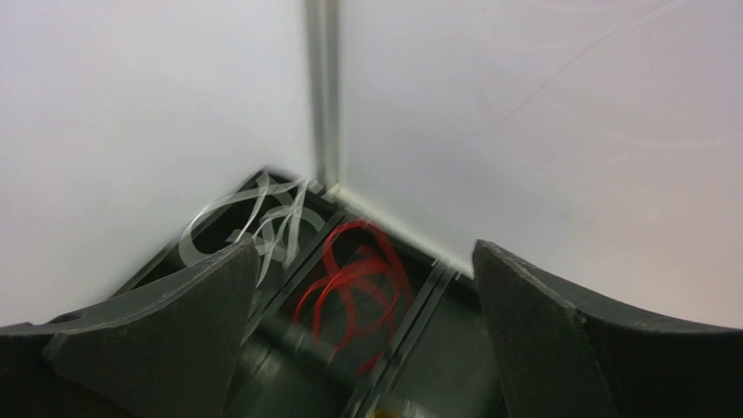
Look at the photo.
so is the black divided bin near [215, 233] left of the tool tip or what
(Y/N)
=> Y
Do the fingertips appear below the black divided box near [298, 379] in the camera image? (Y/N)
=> N
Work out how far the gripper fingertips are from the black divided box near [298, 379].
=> 28.2 cm
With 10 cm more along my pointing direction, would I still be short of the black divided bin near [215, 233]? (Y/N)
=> Y
